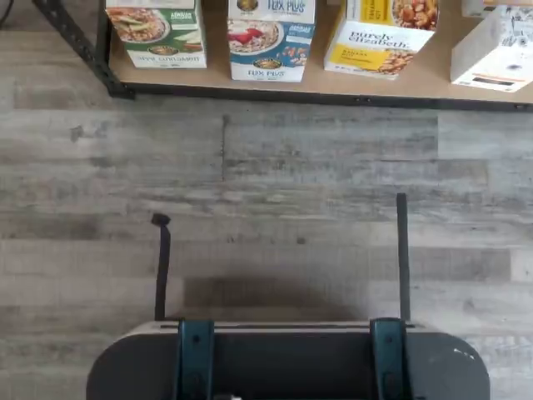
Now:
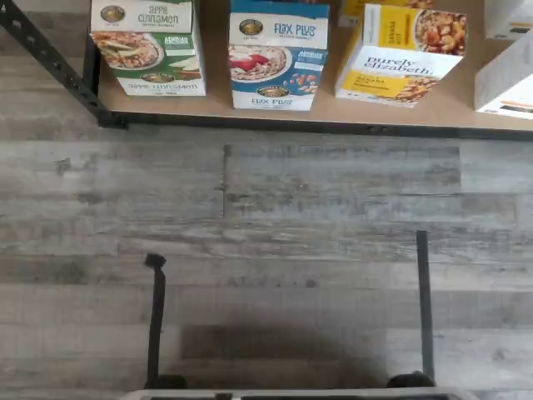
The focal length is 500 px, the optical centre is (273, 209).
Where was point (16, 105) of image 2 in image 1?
[32, 77]
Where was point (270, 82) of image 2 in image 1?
[264, 55]
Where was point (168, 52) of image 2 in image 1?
[174, 27]
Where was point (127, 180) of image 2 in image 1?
[135, 146]
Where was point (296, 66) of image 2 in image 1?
[288, 39]
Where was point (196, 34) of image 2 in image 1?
[198, 10]
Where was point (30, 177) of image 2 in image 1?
[46, 143]
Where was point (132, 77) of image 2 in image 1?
[141, 50]
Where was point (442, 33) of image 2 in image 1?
[416, 10]
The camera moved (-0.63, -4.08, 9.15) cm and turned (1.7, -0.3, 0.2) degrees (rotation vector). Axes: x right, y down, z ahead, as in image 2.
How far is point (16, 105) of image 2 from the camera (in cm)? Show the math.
In image 1: (32, 77)
Lens distortion: small
Without the rotation = (32, 77) rotated by (-1.7, 0.3, -0.2) degrees = (37, 94)
Disparity in x = 37 - 16 = 21 px
Pixels from centre = 37 - 273 = -236 px
Depth = (focal length × move right - pixels from centre × move ahead) / disparity = (500 × (-0.63) - (-236) × 9.15) / 21 = (-315 - (-2159.4)) / 21 = 1844.4 / 21 = 87.8 cm
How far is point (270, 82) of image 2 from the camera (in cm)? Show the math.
In image 1: (264, 55)
Lens distortion: small
Without the rotation = (264, 55) rotated by (-1.7, 0.3, -0.2) degrees = (266, 71)
Disparity in y = 71 - 82 = -11 px
Pixels from centre = 71 - 209 = -138 px
Depth = (focal length × move down - pixels from centre × move ahead) / disparity = (500 × (-4.08) - (-138) × 9.15) / (-11) = (-2040 - (-1262.7)) / (-11) = -777.3 / (-11) = 70.7 cm
